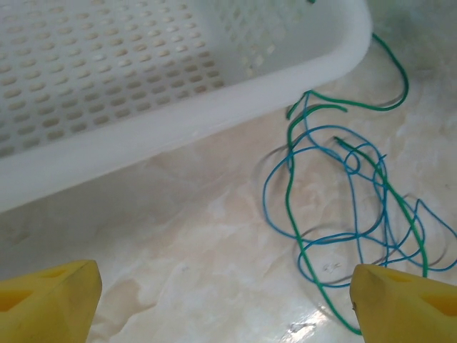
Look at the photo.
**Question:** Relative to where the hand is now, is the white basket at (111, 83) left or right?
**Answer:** left

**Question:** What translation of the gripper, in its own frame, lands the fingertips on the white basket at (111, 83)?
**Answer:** left 8.6 cm; up 4.1 cm; forward 14.7 cm

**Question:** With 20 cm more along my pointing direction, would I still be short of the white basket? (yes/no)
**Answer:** no

